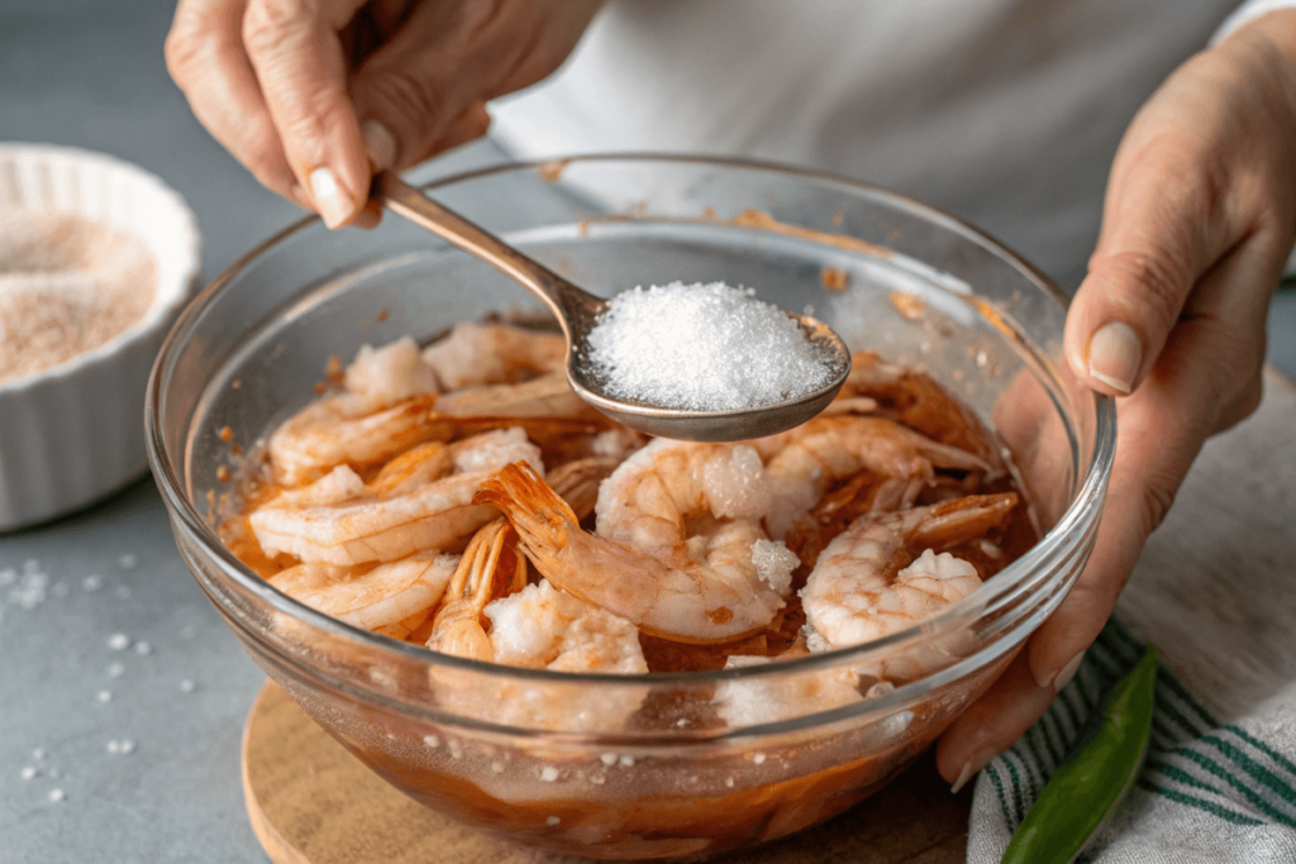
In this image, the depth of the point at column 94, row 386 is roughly 44cm.
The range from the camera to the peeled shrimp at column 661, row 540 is 33cm.
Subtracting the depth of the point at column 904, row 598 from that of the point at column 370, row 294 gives 12cm.
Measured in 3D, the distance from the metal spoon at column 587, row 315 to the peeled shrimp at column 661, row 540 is 6cm.
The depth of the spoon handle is 38cm.
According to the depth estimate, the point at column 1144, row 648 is 38cm from the camera.
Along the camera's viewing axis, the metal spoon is 37cm out.
